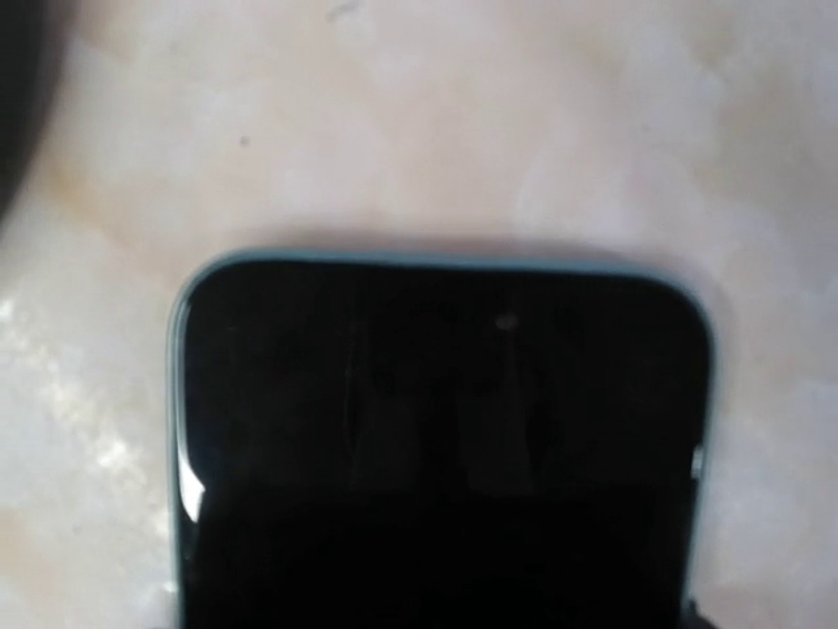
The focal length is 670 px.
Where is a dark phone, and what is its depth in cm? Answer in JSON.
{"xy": [420, 442], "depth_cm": 8.4}
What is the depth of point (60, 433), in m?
0.093
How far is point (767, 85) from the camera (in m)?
0.089
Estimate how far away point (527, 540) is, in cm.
8.5
